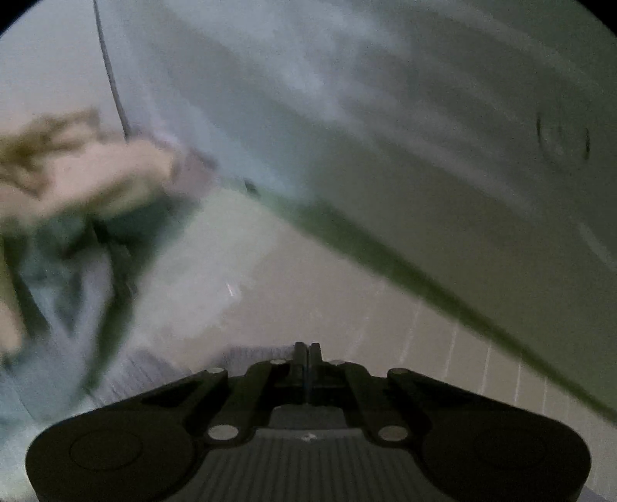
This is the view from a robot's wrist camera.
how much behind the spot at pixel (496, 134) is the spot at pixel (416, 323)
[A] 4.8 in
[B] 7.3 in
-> [A] 4.8 in
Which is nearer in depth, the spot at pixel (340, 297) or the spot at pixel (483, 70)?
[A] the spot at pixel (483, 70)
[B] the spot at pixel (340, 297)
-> [A] the spot at pixel (483, 70)
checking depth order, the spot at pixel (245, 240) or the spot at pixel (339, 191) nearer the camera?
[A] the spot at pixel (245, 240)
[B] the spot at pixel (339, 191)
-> [B] the spot at pixel (339, 191)
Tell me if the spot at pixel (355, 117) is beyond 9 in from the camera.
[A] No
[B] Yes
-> [A] No
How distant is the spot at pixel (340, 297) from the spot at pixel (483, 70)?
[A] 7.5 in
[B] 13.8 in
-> [A] 7.5 in
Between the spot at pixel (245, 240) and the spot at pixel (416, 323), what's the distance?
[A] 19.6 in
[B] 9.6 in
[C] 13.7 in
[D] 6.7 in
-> [D] 6.7 in
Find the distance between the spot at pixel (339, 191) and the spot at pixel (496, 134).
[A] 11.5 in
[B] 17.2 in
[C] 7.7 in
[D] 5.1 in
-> [D] 5.1 in
